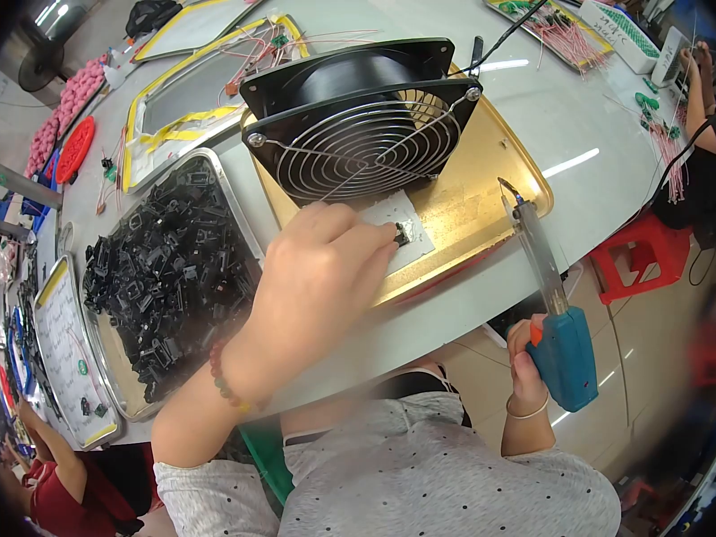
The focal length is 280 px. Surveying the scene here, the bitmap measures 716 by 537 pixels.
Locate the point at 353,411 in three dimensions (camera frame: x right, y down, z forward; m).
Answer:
(-0.009, 0.245, 0.428)

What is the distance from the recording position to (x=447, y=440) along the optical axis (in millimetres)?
271

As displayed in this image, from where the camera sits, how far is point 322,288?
139mm

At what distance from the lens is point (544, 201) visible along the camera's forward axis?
0.21 meters

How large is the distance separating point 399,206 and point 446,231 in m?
0.04

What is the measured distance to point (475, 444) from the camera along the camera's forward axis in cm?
26.8

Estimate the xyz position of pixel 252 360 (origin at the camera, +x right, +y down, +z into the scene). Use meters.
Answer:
(-0.067, 0.058, 0.158)

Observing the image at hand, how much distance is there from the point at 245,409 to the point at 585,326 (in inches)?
9.54

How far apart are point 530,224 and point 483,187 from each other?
76 millimetres

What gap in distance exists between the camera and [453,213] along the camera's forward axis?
0.21 m

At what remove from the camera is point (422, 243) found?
21.1 centimetres

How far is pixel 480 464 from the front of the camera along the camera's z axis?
0.697ft

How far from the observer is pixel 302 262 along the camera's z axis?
0.454ft

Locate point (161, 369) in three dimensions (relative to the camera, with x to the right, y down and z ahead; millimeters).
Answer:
(-217, 112, 232)

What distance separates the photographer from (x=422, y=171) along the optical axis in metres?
0.20
